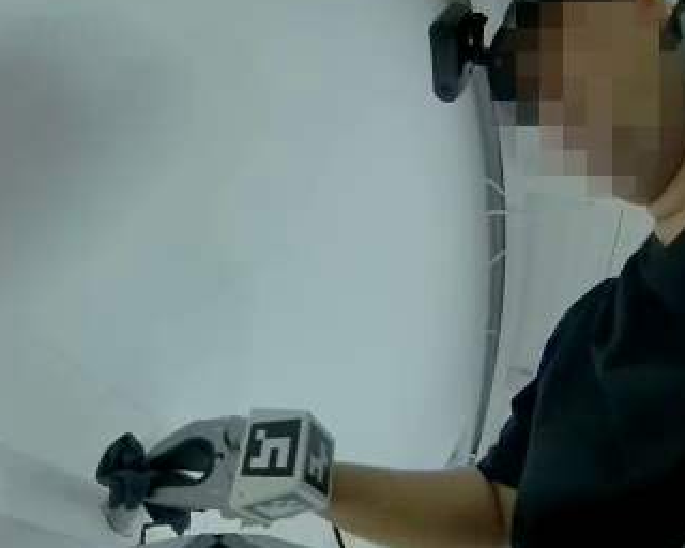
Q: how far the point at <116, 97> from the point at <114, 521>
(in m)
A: Around 0.587 metres.
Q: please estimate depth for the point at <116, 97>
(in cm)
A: Around 34.4 centimetres.
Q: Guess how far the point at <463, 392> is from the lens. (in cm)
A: Around 227.8 centimetres.
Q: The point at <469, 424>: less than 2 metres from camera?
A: No.
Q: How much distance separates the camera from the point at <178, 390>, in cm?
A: Around 43.4 centimetres.
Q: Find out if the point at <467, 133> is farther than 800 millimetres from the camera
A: Yes.
